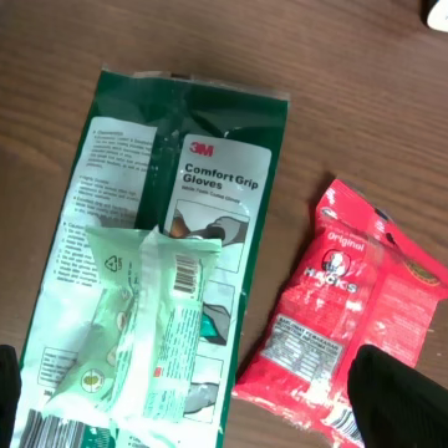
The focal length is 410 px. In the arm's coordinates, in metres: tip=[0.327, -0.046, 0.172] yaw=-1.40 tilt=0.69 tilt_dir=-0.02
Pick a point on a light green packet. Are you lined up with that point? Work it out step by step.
Light green packet: pixel (123, 386)
Where the gripper would land if it went straight down: (141, 337)
Gap right in the picture ≈ -0.009 m
Gap up in the picture ≈ -0.026 m
Picture right, in the arm's axes = (cos(yaw), sin(yaw)) = (cos(-1.40), sin(-1.40)) = (0.170, -0.985)
Picture up, in the arm's axes = (-sin(yaw), cos(yaw)) = (0.985, 0.170)
Move = gap right × picture right + gap up × picture up = -0.009 × (0.170, -0.985) + (-0.026) × (0.985, 0.170) = (-0.027, 0.004) m
Goal = tip + move = (0.327, -0.046) + (-0.027, 0.004) = (0.300, -0.042) m
Distance to move = √((-0.027)² + 0.004²) = 0.027 m
Lined up (within 0.02 m)? 0.027 ≥ 0.02, so no
